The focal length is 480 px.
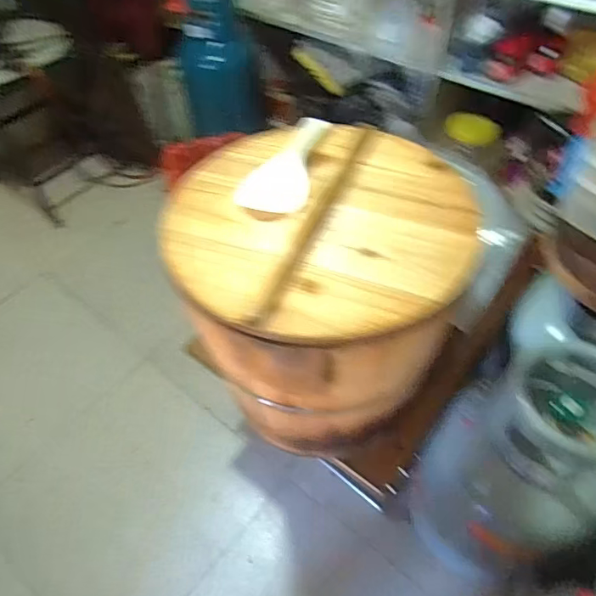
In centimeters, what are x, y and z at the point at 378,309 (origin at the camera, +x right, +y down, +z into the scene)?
(8.3, 1.2, 49.4)

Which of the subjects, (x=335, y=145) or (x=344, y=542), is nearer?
(x=335, y=145)

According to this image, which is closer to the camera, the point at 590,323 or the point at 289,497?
the point at 590,323

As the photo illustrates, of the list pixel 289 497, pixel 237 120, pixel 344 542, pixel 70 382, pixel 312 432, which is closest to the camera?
pixel 312 432

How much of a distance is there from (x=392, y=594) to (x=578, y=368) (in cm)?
70.2

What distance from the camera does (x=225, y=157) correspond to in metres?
0.693

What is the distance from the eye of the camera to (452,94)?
67.64 inches

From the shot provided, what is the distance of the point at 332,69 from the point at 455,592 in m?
1.906

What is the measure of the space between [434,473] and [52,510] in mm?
1008

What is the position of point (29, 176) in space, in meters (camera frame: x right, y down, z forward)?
(-1.127, -0.511, 2.006)

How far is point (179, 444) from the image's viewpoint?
1397mm

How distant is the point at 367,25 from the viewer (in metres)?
1.799

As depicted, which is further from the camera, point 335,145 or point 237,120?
point 237,120

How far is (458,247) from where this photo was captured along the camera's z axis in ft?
1.812

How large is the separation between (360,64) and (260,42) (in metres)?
0.448

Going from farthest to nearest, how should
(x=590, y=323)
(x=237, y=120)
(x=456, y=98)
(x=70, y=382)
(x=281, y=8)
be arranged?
(x=237, y=120) → (x=281, y=8) → (x=456, y=98) → (x=70, y=382) → (x=590, y=323)

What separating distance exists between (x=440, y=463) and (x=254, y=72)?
1842 millimetres

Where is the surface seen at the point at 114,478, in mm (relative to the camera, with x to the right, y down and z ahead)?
(-519, 509, 1351)

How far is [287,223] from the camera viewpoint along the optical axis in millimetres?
590

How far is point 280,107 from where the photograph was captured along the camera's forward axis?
218.2 centimetres

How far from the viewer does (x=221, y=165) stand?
2.220 feet

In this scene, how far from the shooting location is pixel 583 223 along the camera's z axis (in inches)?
31.33

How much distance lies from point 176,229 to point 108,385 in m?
1.138
